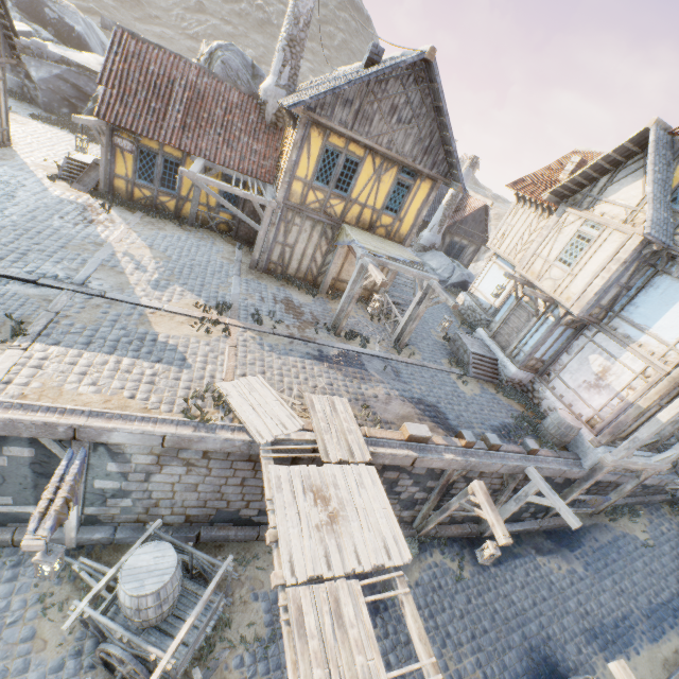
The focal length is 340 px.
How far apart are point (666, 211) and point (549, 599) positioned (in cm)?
1264

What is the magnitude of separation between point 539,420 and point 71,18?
4267 cm

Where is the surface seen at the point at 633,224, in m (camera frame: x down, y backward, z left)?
(-3.82, -11.26, -9.76)

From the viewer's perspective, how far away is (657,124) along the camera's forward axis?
10703 mm

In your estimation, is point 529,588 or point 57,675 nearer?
point 57,675

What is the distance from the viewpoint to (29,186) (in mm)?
12352

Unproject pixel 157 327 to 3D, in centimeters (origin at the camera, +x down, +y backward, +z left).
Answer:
(-32, -896, 480)

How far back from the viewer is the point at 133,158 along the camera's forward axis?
13555 millimetres

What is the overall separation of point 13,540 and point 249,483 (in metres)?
4.60

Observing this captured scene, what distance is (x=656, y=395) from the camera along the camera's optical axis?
1037cm

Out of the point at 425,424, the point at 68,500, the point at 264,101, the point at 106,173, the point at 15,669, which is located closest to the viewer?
the point at 68,500

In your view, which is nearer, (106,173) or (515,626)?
(515,626)

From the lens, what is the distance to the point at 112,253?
11.0m

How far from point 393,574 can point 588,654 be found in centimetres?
883

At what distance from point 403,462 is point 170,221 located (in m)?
13.6

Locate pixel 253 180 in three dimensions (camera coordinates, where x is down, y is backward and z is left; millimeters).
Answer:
(-6825, -14609, 3721)

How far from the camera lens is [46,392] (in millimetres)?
6328

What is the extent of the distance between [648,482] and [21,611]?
19317 mm

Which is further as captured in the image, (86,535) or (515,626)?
(515,626)

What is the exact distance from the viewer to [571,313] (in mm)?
12719

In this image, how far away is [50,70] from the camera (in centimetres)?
2022

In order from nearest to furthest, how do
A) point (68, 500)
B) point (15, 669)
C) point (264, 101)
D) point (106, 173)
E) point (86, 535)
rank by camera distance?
point (68, 500) → point (15, 669) → point (86, 535) → point (106, 173) → point (264, 101)

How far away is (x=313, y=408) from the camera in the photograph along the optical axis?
8375 millimetres
